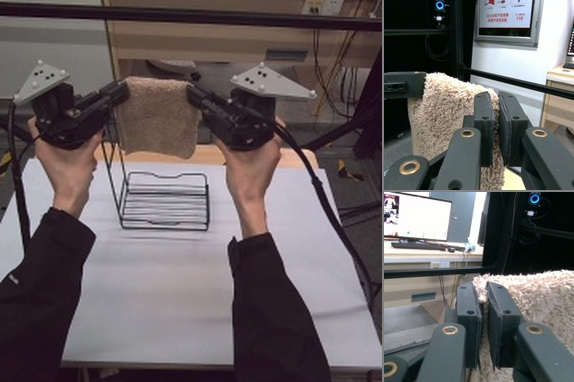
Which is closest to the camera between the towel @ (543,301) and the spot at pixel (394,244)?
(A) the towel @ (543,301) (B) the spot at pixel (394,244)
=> A
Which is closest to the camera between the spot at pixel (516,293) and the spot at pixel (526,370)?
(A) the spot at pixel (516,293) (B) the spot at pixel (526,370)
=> B
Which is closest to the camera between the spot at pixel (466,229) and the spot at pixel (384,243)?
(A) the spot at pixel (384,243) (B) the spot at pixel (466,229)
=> A
